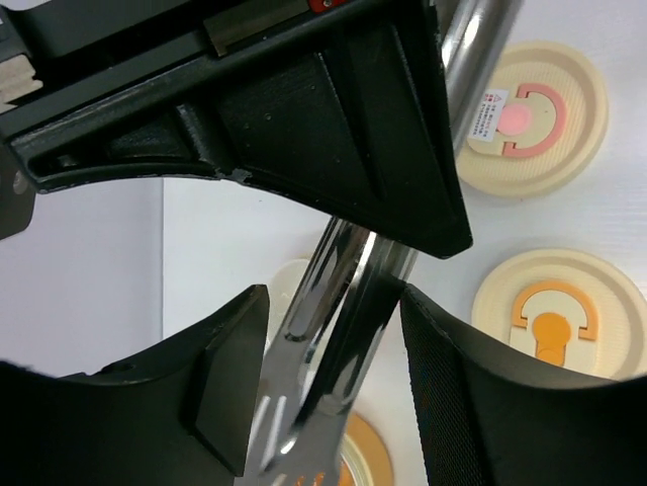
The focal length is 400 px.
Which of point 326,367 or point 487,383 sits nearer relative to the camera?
point 487,383

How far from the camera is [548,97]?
0.284 metres

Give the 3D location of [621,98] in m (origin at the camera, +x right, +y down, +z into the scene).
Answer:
(0.204, -0.101, 0.272)

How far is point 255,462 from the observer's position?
5.65 inches

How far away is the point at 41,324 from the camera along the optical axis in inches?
20.25

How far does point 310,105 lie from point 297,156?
0.012 m

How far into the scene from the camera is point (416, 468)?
14.15 inches

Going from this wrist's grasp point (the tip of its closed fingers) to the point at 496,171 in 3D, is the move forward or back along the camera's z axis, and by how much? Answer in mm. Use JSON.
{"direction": "forward", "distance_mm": 160}

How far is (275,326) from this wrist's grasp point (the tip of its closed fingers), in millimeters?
276

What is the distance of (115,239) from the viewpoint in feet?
1.937

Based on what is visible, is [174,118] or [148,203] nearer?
[174,118]

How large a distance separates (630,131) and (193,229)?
0.510 m

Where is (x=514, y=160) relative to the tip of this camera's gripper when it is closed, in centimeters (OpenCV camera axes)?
(14.1, -8.3, 15.1)

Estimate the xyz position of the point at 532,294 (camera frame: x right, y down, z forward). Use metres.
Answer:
(0.151, 0.037, 0.290)

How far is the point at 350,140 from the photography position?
0.327 feet

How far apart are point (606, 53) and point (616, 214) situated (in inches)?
4.52

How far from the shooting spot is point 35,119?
0.080m

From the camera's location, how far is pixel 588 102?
0.271 meters

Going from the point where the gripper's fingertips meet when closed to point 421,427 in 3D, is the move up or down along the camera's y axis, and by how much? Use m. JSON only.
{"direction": "down", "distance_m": 0.035}

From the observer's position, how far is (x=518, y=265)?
0.976 ft

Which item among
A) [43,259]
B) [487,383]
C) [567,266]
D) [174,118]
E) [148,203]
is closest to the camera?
[487,383]

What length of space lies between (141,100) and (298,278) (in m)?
0.346

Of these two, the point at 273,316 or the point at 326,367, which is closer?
the point at 326,367

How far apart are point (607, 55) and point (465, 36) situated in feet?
0.806

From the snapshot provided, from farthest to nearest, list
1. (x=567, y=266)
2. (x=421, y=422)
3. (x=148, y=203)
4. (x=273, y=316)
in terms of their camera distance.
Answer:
(x=148, y=203), (x=273, y=316), (x=567, y=266), (x=421, y=422)

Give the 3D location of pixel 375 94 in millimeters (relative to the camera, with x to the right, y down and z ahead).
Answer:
(11, -36, 96)

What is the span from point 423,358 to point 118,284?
1.946 ft
